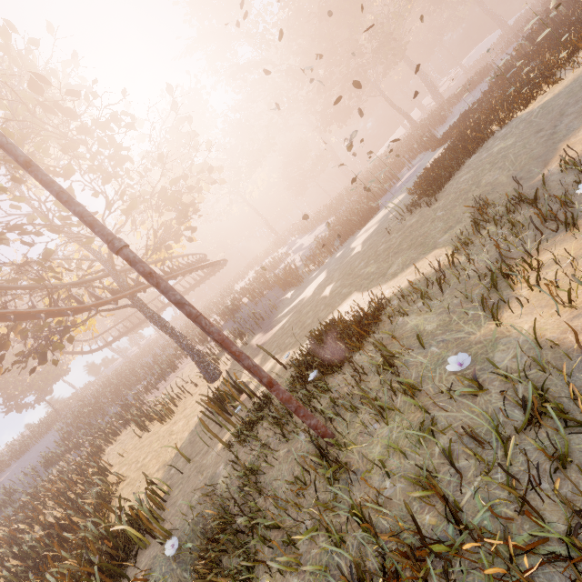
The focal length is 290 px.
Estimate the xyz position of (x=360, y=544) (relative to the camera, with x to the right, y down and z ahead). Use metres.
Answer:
(0.63, 2.29, 2.63)

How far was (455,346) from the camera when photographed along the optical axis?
145 inches

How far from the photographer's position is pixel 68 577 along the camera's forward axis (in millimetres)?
5973

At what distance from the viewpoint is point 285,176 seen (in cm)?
5416

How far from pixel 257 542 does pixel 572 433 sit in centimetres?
386

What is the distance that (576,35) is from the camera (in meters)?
9.02

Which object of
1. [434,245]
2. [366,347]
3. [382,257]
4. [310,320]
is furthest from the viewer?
[310,320]

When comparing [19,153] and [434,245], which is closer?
[19,153]

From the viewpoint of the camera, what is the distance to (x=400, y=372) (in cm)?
403

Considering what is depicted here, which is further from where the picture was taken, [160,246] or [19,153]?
[160,246]

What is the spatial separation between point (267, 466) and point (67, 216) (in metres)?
12.1

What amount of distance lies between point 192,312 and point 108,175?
41.7 ft

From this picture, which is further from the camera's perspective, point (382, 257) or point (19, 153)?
point (382, 257)

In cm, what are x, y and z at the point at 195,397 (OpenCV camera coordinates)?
(-510, 573, 1561)

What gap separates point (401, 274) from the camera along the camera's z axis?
23.2ft

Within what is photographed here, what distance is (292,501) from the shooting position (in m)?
3.49

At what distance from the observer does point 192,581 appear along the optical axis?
5.25 meters

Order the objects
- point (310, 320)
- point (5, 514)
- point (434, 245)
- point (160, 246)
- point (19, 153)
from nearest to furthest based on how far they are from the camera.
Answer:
point (19, 153)
point (434, 245)
point (310, 320)
point (160, 246)
point (5, 514)

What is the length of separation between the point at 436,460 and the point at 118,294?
16799 mm

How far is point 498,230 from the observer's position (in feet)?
17.8

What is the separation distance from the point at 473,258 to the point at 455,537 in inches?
174

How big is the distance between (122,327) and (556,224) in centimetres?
4963

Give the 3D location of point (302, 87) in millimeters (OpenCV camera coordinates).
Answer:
(1655, -29596, 42375)
